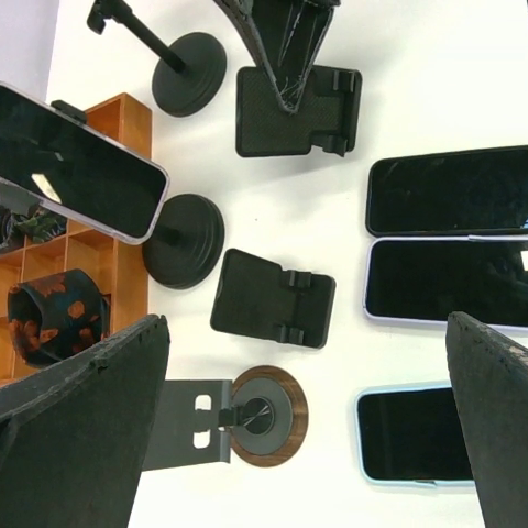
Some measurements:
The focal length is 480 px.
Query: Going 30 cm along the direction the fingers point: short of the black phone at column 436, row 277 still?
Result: nope
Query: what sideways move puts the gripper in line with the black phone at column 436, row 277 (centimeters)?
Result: right: 11 cm
